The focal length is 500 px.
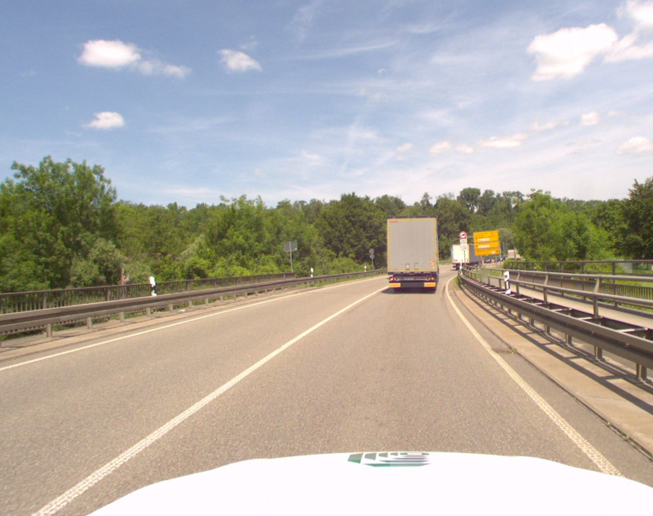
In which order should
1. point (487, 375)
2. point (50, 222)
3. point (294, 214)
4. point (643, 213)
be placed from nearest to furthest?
point (487, 375)
point (294, 214)
point (50, 222)
point (643, 213)

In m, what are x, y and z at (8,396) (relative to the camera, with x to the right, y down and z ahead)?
(-3.80, 1.66, 6.56)

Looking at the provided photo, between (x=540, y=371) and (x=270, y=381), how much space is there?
3.69 metres

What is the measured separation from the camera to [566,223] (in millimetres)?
27629

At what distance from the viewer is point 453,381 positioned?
6.32m

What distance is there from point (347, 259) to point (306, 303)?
4111cm

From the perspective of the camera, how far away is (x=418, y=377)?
21.6 feet

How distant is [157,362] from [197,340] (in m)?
2.25

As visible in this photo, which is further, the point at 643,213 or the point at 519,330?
the point at 643,213

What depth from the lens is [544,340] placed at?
8.65 m

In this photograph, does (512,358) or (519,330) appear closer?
(512,358)

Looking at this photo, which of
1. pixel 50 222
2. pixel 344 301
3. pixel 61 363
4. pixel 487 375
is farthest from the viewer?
pixel 50 222

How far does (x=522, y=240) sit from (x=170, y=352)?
97.1 ft

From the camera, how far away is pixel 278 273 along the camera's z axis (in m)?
30.4

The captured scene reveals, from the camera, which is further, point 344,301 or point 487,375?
point 344,301

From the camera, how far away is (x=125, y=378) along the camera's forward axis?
723cm

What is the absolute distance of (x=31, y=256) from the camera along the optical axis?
44.9 metres

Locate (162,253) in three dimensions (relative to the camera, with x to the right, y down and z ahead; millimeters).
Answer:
(-23097, -674, 75562)

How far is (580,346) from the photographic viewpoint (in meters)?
7.72

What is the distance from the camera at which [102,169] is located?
51.4 meters

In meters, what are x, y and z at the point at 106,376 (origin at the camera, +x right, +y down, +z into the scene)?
(-3.05, 1.66, 7.49)

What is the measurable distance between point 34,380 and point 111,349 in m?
2.54

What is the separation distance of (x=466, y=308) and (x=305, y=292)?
1267cm
